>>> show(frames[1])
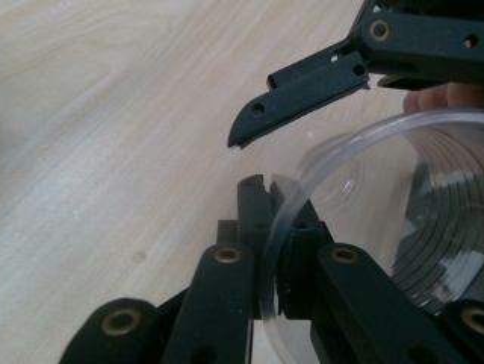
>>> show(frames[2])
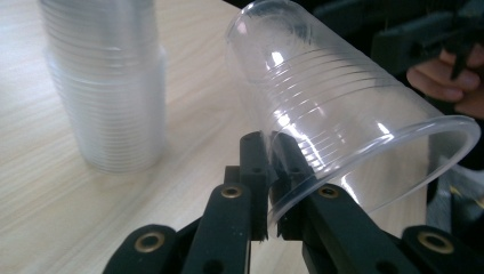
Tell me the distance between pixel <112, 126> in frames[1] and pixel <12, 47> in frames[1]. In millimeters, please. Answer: 66
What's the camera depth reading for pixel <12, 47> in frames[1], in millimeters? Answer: 173
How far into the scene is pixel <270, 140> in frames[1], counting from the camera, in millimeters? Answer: 231
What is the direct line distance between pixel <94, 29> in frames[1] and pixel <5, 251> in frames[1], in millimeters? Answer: 139
